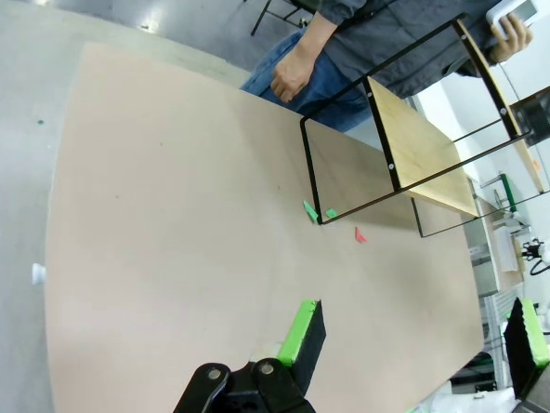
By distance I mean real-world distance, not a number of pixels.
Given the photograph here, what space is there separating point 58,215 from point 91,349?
0.453 feet

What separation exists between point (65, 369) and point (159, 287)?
0.144 m

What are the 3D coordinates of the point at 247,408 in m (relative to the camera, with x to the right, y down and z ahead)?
(-0.009, 0.062, 0.089)

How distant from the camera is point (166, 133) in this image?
0.446 m

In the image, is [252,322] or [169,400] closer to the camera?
[169,400]

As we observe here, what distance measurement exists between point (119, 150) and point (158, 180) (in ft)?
0.212

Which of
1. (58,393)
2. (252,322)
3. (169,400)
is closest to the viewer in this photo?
(58,393)

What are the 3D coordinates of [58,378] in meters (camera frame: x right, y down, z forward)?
(-0.196, 0.151, 0.230)

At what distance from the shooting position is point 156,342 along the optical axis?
1.066 feet

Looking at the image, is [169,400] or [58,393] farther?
[169,400]

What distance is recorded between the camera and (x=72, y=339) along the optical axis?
25.7 centimetres

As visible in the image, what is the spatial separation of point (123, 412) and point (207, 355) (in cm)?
12.7

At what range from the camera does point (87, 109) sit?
0.363m

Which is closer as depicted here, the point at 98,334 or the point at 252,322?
the point at 98,334

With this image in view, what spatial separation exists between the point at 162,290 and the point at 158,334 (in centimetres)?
5.1

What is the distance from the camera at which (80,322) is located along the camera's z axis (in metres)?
0.271

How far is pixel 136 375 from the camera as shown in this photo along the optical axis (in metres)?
0.290

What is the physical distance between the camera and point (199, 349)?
1.181 ft

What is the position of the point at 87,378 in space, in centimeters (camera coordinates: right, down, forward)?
(-17.6, 15.8, 25.1)

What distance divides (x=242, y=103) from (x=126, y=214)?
1.033ft

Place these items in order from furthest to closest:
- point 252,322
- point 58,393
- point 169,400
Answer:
point 252,322 → point 169,400 → point 58,393

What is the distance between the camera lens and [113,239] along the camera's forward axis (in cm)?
33.7

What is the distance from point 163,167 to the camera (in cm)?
42.4
